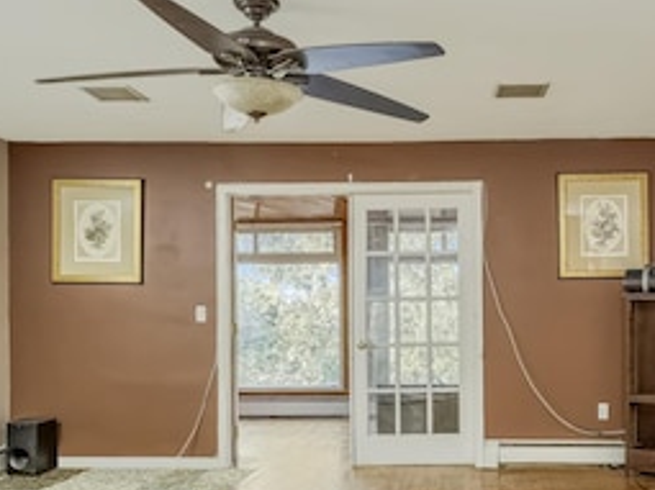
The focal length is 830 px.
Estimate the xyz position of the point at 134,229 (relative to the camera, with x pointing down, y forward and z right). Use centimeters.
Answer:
(-9, 635, -141)

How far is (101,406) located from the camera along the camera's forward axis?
6279 millimetres

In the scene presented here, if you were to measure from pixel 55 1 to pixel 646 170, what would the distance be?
4.12 meters

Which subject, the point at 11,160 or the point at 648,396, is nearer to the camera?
the point at 648,396

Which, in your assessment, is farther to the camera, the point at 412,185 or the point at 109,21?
the point at 412,185

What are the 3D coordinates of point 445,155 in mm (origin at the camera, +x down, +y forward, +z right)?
(-642, 6159, 879)

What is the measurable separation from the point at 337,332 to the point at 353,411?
3.45m

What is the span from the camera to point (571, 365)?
587cm

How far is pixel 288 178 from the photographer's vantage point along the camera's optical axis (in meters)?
6.26

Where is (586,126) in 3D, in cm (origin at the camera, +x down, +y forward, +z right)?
(-79, 563, 177)

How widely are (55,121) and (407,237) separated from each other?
2528mm

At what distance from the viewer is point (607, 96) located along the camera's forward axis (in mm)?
4840

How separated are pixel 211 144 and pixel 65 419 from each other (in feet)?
7.62

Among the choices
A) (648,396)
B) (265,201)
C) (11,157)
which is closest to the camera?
(648,396)

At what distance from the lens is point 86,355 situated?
249 inches

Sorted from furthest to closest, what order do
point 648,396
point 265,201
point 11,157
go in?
point 265,201
point 11,157
point 648,396

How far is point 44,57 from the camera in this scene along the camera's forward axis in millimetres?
4376

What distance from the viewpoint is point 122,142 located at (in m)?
6.40

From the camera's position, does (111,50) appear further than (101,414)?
No

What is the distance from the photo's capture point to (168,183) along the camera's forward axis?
20.9 feet

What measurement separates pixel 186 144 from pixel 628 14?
3.65 meters

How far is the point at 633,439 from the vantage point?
17.9 feet

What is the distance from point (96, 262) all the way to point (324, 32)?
3.25m
